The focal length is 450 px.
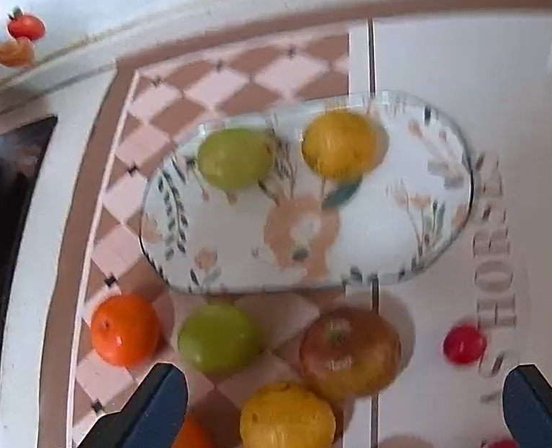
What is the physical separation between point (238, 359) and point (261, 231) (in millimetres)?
109

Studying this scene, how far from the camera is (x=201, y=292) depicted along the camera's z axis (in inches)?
13.27

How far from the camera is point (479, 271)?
0.973 ft

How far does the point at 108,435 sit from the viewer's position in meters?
0.081

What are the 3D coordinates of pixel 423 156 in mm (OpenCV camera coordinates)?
(114, -54, 334)

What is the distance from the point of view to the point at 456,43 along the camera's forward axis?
1.253 feet

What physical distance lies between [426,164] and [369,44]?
16.0 centimetres

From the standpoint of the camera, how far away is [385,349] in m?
0.255

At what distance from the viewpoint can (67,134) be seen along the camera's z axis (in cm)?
53.0

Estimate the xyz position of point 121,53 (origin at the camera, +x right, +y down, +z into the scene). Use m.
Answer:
(-0.208, -0.222, 0.533)

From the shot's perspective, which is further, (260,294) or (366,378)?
(260,294)

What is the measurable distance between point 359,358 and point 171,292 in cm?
19.2

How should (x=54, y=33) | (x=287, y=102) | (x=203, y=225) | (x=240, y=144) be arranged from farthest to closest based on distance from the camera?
1. (x=54, y=33)
2. (x=287, y=102)
3. (x=203, y=225)
4. (x=240, y=144)

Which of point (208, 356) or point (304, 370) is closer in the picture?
point (304, 370)

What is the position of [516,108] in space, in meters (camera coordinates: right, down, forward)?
(0.203, -0.102, 0.334)

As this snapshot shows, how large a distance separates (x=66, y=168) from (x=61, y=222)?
73 mm

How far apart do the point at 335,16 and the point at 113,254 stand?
0.336 metres

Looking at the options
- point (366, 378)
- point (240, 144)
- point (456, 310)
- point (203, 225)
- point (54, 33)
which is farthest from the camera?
point (54, 33)

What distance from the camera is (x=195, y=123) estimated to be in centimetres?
44.8

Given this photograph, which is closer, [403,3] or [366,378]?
[366,378]

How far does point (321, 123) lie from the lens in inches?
12.48

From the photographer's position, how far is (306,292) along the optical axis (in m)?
0.337

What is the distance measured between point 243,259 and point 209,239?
3.9cm
